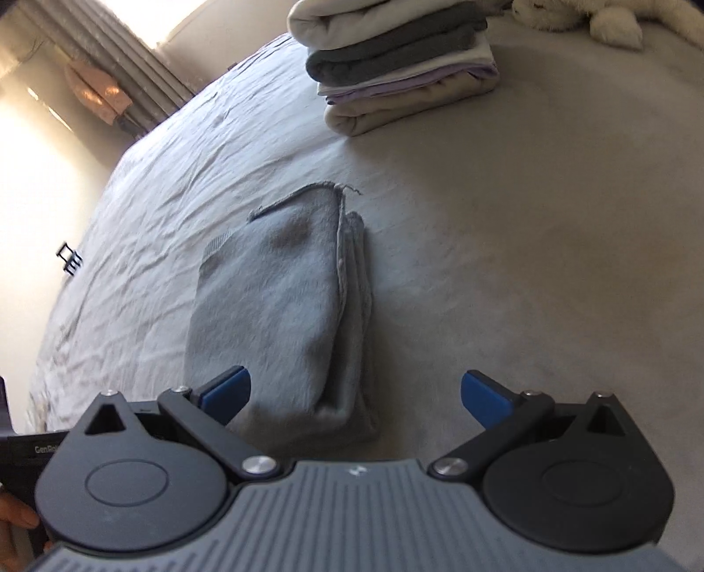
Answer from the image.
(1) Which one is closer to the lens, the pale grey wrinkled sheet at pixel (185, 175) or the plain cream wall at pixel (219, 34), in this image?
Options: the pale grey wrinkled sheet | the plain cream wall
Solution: the pale grey wrinkled sheet
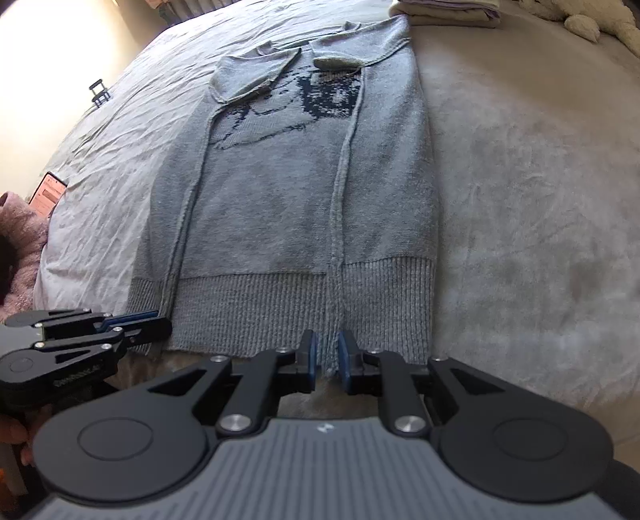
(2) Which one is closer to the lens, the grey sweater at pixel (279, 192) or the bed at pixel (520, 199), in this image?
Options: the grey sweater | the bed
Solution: the bed
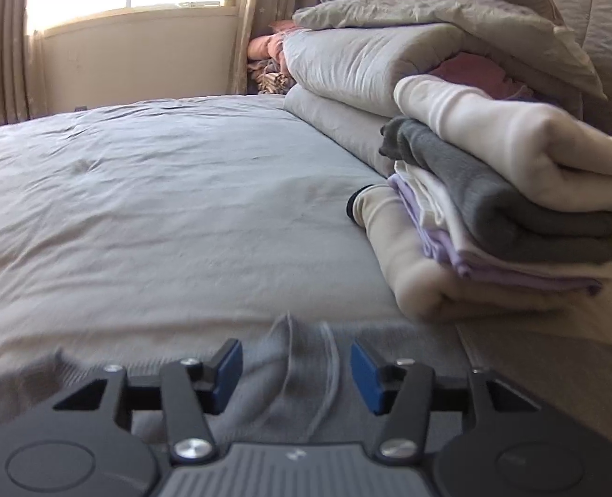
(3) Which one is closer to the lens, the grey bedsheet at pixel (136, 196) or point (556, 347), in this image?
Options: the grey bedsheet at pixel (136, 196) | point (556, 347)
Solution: point (556, 347)
